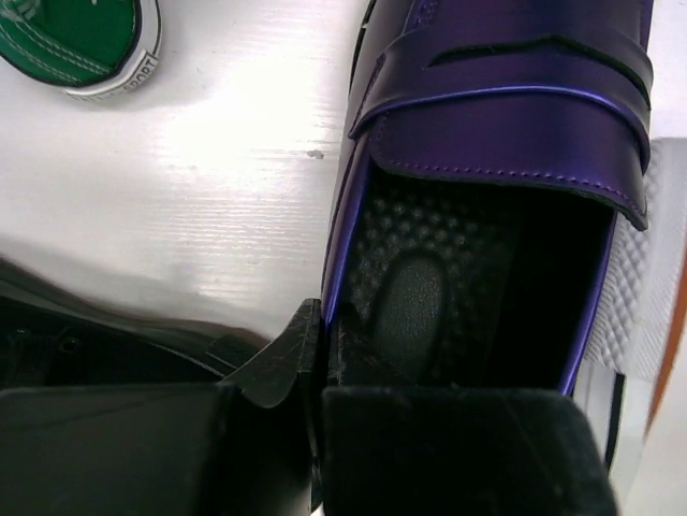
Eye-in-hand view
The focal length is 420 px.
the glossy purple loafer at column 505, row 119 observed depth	106 mm
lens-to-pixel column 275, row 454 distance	53 mm
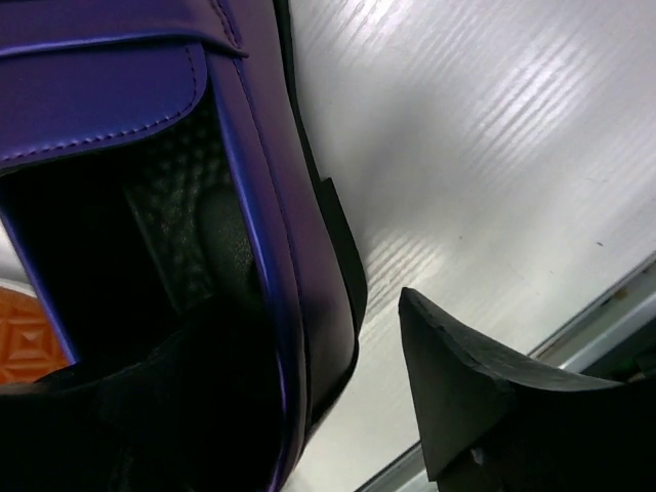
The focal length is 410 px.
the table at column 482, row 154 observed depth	165 mm
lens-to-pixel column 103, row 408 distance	64 mm
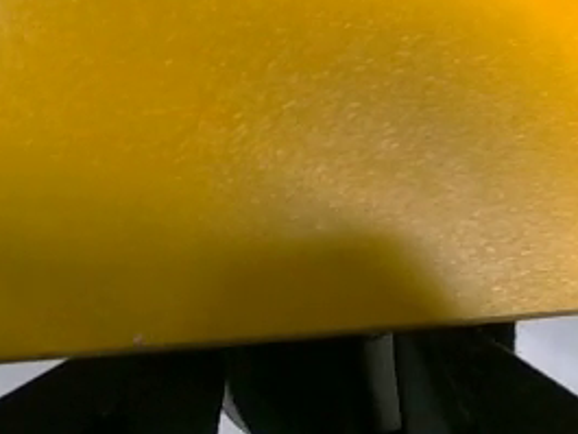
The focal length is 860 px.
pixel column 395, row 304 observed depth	75 mm
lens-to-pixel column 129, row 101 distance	68 mm
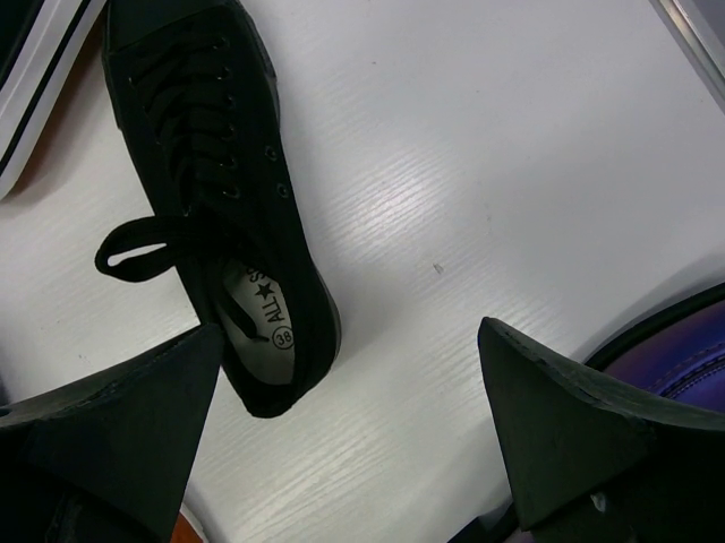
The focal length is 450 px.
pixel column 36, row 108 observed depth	227 mm
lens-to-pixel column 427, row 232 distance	266 mm
